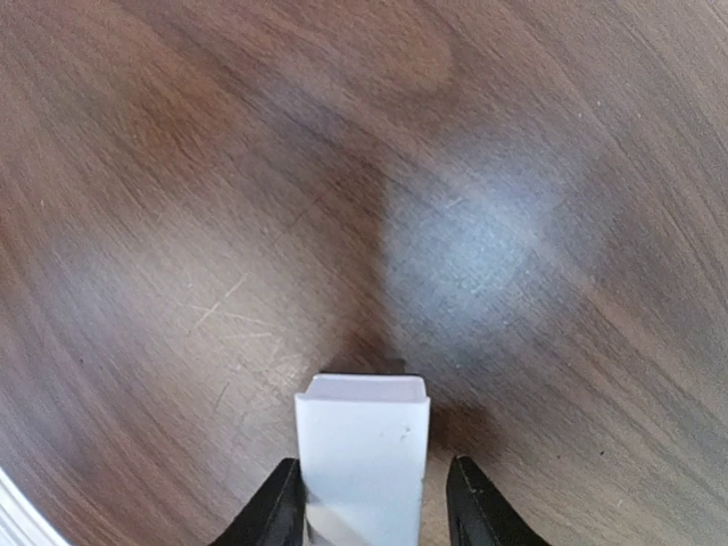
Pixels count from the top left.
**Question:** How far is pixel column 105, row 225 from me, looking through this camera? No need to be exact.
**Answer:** 0.10 meters

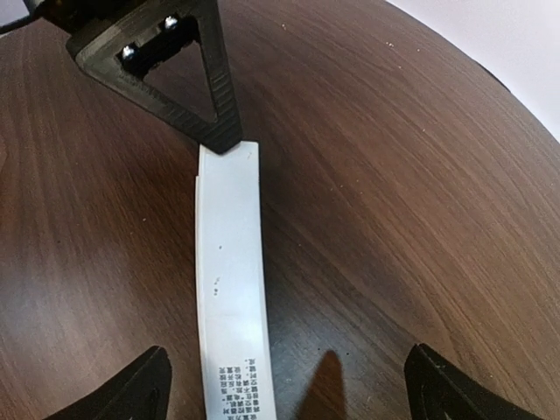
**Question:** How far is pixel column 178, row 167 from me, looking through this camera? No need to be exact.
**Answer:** 0.18 meters

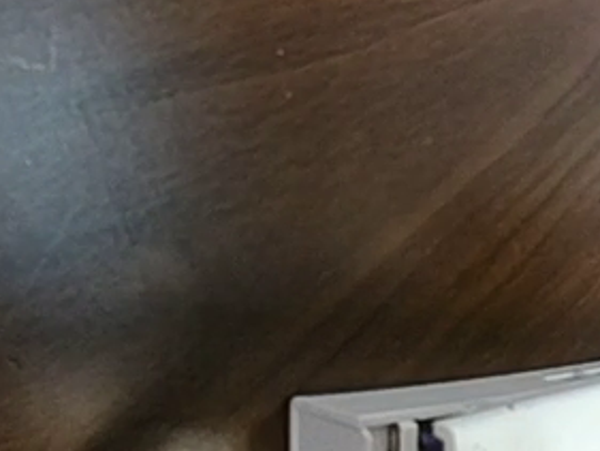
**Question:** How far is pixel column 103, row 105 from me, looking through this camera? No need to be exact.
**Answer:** 0.12 meters

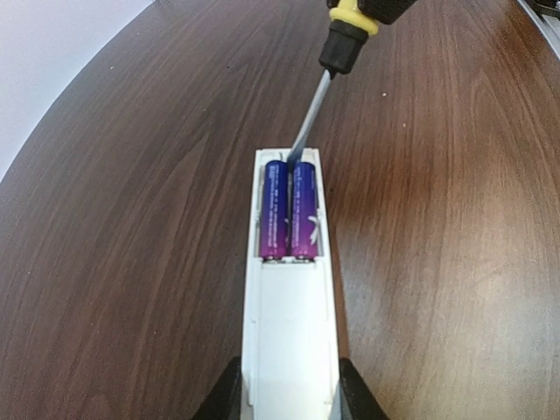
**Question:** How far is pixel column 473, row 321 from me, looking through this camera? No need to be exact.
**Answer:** 0.10 meters

